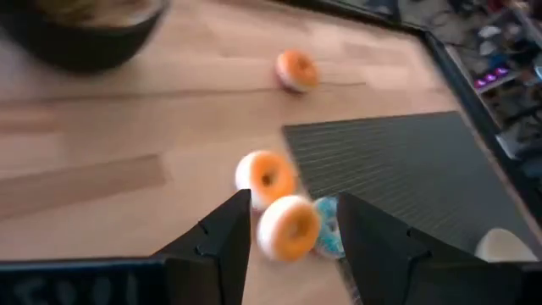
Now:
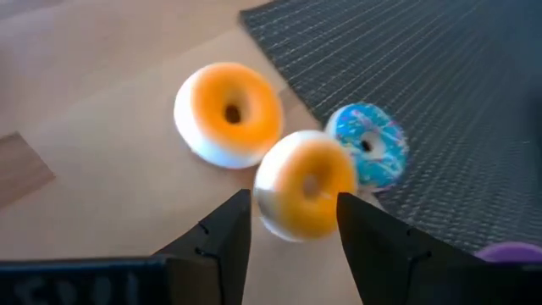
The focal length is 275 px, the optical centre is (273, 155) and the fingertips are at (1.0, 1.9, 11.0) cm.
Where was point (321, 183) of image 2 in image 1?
[300, 233]
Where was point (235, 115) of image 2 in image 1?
[266, 181]
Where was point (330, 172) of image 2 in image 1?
[307, 228]
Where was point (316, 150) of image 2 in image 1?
[303, 210]
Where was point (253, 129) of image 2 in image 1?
[275, 191]
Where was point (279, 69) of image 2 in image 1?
[299, 164]
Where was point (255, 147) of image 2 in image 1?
[273, 202]
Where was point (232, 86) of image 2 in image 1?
[271, 165]
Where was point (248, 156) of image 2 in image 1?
[265, 204]
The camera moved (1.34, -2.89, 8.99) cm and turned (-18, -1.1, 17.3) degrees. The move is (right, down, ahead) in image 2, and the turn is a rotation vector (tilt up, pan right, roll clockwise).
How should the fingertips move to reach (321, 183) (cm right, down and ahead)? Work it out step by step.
Same point in image 1: (300, 233)
Lens distortion: small
Without the rotation = (300, 233) rotated by (18, 1.1, -17.3) degrees = (313, 134)
Shift in y = 134 - 183 = -49 px
Pixels from centre = 134 - 155 = -21 px
Depth = (focal length * move down - pixels from centre * move ahead) / shift = (275 * (-2.89) - (-21) * 8.99) / (-49) = (-794.75 - (-188.79)) / (-49) = -605.96 / (-49) = 12.4 cm
Right of the camera = (x - centre x) * depth / focal length = (321 - 273) * 12.4 / 275 = 2.2 cm
Down from the camera = (y - centre y) * depth / focal length = (183 - 155) * 12.4 / 275 = 1.3 cm
Offset = (right, down, depth) - fingertips = (2.2, 1.3, 12.4) - (1.0, 1.9, 11.0) = (1.2, -0.6, 1.4) cm
Between the fingers? no
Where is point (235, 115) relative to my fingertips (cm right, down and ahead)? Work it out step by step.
Same point in image 1: (266, 181)
Lens distortion: small
Without the rotation = (266, 181) rotated by (18, 1.1, -17.3) degrees = (266, 95)
Shift in x = 266 - 235 = 31 px
Pixels from centre = 266 - 273 = -7 px
Depth = (focal length * move right - pixels from centre * move ahead) / shift = (275 * 1.34 - (-7) * 8.99) / 31 = (368.5 - (-62.93)) / 31 = 431.43 / 31 = 13.9 cm
Right of the camera = (x - centre x) * depth / focal length = (235 - 273) * 13.9 / 275 = -1.9 cm
Down from the camera = (y - centre y) * depth / focal length = (115 - 155) * 13.9 / 275 = -2.0 cm
Offset = (right, down, depth) - fingertips = (-1.9, -2.0, 13.9) - (1.0, 1.9, 11.0) = (-2.9, -3.9, 2.9) cm
Between the fingers? no
